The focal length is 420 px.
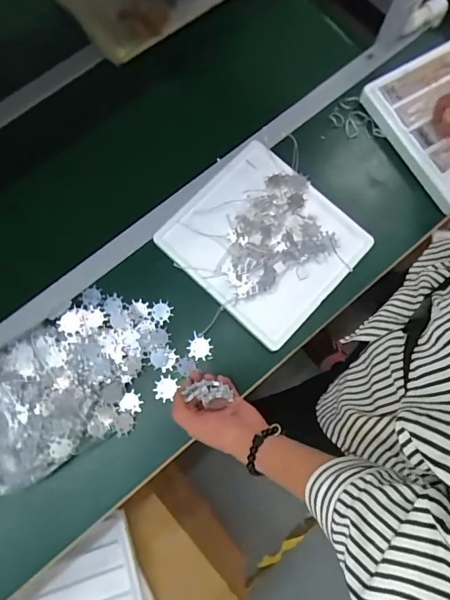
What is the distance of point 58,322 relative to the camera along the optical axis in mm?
643

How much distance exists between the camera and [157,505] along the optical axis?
3.194 feet

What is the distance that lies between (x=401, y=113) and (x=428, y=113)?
46 millimetres

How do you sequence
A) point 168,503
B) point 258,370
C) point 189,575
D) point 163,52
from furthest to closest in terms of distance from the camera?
point 168,503 → point 189,575 → point 163,52 → point 258,370

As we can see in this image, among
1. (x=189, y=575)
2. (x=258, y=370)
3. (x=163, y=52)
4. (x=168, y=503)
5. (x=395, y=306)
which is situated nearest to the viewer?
(x=395, y=306)

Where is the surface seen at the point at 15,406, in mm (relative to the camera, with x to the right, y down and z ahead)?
(-284, 145, 566)

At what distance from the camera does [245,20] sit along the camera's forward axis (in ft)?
2.933

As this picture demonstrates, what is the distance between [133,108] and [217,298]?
442 millimetres

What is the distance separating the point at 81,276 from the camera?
68.5 cm

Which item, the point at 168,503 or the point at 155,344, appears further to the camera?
the point at 168,503

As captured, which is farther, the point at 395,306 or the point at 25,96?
the point at 25,96

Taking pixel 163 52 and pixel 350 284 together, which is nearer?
pixel 350 284

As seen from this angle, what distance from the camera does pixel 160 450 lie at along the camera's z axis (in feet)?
2.100

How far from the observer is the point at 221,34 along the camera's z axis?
2.840 feet

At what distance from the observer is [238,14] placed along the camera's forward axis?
86.6 cm

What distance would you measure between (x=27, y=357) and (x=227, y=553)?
3.203ft

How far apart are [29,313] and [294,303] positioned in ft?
1.390

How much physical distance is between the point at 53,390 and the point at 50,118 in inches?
19.55

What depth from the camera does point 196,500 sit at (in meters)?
1.290

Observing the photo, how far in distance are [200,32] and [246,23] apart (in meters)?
0.137

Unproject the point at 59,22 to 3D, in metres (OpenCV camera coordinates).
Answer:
(-0.319, -0.535, 0.805)

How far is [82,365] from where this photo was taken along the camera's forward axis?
23.81 inches

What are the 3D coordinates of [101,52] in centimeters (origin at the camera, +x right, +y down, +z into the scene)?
(-22.4, -44.8, 75.7)
